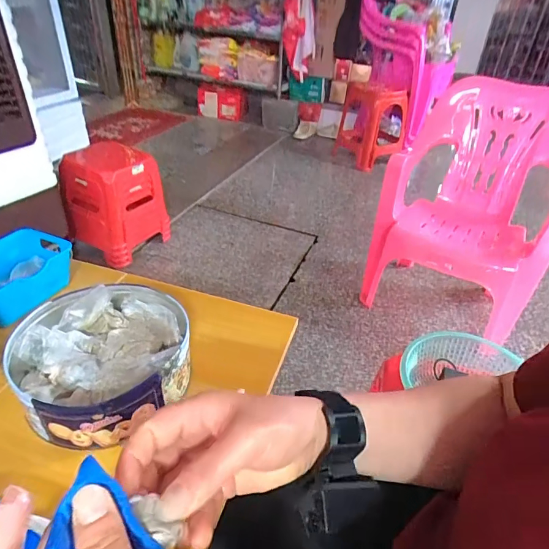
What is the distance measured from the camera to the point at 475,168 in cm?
128.8

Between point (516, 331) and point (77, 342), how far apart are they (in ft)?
4.130

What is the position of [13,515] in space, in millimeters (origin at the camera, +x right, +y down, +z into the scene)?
(-125, 116, 195)

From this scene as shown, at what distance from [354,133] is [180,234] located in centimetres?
129.5

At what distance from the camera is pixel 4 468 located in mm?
404

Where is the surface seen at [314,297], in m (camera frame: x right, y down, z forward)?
(0.134, 0.076, 1.355)

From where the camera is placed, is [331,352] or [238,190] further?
[238,190]

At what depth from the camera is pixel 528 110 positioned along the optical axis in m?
1.192

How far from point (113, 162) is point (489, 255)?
1.142 meters

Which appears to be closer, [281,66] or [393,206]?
[393,206]

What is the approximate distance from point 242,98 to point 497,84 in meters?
1.681

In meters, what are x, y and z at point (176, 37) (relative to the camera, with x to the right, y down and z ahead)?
(-0.567, -1.378, 2.364)

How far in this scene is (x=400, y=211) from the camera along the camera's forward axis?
118.8 cm

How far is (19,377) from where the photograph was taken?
47.4cm

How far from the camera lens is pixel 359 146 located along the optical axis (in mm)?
2361

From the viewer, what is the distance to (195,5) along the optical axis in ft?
7.855

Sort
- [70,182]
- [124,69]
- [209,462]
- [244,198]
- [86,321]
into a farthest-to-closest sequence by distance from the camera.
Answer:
[124,69]
[244,198]
[70,182]
[86,321]
[209,462]

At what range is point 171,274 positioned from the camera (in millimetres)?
1412

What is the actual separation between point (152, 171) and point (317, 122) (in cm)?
141.2

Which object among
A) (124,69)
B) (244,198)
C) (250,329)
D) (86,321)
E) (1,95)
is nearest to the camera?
(86,321)

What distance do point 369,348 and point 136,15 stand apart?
2.258 m

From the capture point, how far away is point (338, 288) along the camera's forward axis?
4.621 ft

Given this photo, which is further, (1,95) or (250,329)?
(1,95)
